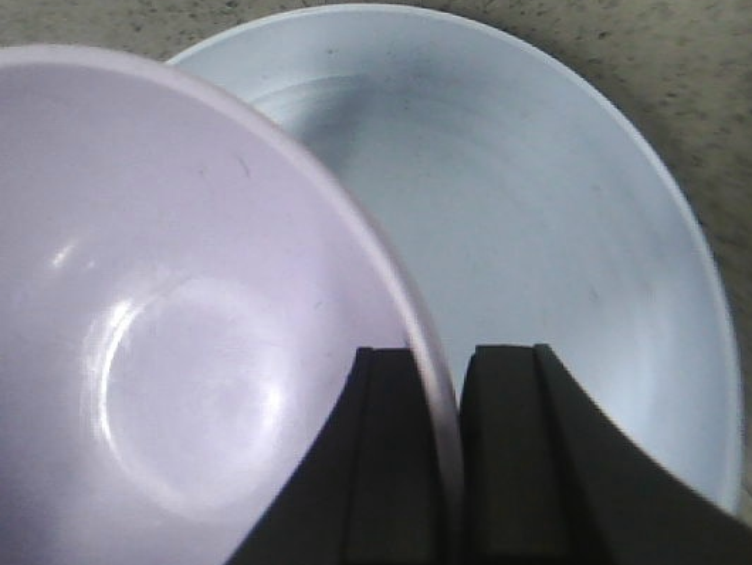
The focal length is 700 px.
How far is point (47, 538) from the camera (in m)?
0.147
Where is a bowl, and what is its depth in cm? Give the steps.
Location: (539, 226)
Edge pixels: (326, 7), (740, 479)
Size in the image = sqrt((740 - 326)^2 + (479 - 7)^2) = 628 px
True size: about 17.9 cm
Distance from the camera = focal length * true size / size in the image = 700 * 17.9 / 628 = 20.0 cm
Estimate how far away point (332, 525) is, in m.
0.071
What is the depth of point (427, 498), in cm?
7.6
